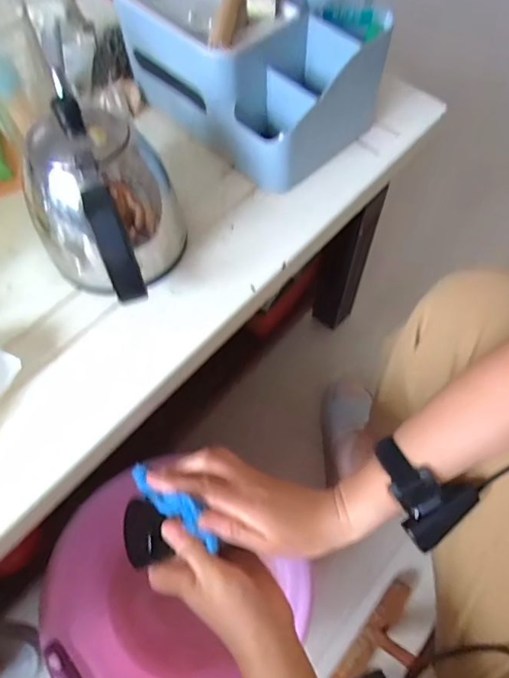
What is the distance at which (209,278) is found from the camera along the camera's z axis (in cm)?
49.3

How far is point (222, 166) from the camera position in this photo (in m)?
0.548

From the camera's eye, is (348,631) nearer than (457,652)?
No

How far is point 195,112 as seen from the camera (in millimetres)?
530

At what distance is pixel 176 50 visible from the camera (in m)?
0.480

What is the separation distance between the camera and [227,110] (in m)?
0.488

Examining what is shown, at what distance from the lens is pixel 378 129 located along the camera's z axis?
568 millimetres

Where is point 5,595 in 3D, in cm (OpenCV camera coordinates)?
(-34.2, 35.8, 63.8)

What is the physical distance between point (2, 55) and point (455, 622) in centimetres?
67.0

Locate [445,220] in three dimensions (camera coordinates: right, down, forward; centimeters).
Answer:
(64.9, -39.1, 157.5)

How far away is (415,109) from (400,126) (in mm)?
37

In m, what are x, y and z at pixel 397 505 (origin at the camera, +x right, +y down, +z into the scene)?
(0.120, 0.140, 0.370)

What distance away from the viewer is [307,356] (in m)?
1.032

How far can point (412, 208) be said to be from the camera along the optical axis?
1541 millimetres

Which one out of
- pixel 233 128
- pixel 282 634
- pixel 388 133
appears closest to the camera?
pixel 282 634

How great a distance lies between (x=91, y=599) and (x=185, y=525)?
17.28 inches

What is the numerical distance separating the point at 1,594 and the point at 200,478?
17.85 inches

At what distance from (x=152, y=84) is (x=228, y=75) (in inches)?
5.52

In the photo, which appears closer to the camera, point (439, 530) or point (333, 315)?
point (439, 530)

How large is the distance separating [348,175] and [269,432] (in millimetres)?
632

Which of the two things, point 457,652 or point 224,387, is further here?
point 224,387

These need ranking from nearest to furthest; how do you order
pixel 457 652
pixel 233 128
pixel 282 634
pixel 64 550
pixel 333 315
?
pixel 282 634, pixel 457 652, pixel 233 128, pixel 64 550, pixel 333 315

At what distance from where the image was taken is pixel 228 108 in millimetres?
487
